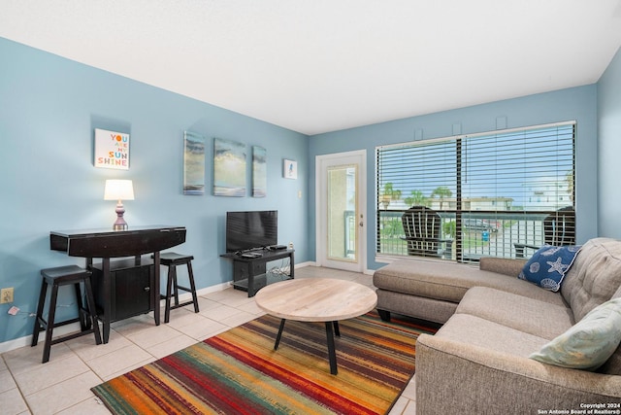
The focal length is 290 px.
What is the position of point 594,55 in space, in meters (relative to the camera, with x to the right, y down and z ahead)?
(2.41, -1.28, 2.45)

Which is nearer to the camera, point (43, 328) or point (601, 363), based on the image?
point (601, 363)

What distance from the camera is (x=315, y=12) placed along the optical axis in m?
1.89

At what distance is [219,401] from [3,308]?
1.91 m

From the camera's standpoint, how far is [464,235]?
3.75m

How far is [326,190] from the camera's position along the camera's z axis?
5.06 m

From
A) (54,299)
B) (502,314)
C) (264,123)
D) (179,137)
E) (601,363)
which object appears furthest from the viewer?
(264,123)

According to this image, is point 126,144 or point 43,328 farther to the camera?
point 126,144

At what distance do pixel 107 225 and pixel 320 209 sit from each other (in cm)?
317

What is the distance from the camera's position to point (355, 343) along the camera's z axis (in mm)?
2285

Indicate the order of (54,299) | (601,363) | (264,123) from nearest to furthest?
(601,363)
(54,299)
(264,123)

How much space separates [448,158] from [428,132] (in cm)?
46

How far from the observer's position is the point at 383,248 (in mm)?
4418

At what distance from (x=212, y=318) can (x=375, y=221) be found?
8.81 ft

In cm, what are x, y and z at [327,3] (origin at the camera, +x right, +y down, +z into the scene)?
(11, -128, 182)

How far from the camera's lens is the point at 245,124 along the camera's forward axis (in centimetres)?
407

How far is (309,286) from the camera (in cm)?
242

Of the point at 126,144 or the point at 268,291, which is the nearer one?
the point at 268,291

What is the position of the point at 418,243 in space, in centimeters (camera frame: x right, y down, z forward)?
(154, 51, 411)

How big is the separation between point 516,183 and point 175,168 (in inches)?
155

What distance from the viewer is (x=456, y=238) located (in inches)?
149

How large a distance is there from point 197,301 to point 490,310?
8.73 ft

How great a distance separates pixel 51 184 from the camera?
2.39 metres
